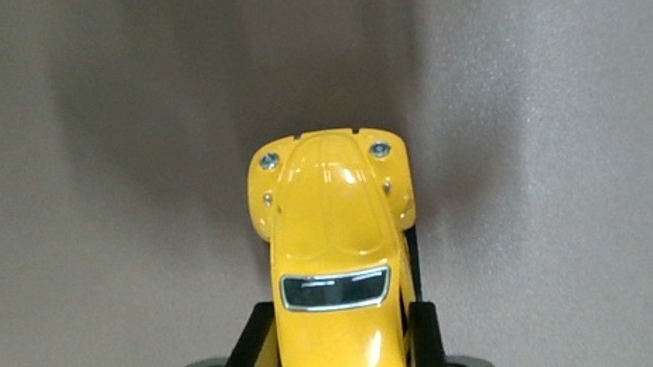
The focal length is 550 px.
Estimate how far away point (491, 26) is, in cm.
15.6
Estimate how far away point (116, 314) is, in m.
0.18
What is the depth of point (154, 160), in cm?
17.0
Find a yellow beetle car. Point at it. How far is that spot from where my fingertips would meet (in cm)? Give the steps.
Where the fingertips would meet: at (346, 328), depth ≈ 16.4 cm
Yellow beetle car: at (330, 191), depth ≈ 14.2 cm
Ahead = object depth − fingertip depth = 14.2 − 16.4 = -2.2 cm
Right of the fingertips ≈ -0.3 cm
Down from the fingertips ≈ -4.4 cm
Distance = √(ahead² + right² + down²) = √((-2.2)² + (-0.3)² + (-4.4)²) = 4.9 cm
